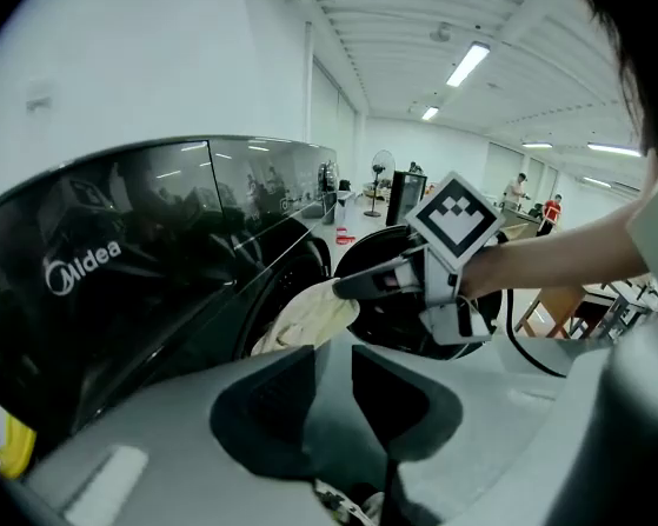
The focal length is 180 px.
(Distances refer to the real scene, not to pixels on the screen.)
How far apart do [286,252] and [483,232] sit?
22.7cm

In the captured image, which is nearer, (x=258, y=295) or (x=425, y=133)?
(x=258, y=295)

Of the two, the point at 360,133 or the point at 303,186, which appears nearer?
the point at 303,186

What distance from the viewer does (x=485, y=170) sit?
3743mm

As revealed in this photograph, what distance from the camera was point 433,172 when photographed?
168.61 inches

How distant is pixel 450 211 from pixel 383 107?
5.667m

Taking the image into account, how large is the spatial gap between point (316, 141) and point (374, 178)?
5.857 feet

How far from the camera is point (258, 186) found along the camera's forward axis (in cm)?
16.7

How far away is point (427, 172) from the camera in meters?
4.341

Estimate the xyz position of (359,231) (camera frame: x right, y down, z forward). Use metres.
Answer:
(0.499, -0.520, 2.829)

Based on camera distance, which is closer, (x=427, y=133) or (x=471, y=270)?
(x=471, y=270)

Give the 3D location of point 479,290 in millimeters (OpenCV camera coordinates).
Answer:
(164, 30, 156)

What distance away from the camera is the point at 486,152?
11.539ft

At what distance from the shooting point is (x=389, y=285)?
175mm

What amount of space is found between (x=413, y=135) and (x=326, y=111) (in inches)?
130.68

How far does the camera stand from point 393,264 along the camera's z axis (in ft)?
0.550

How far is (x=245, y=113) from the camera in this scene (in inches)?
33.18
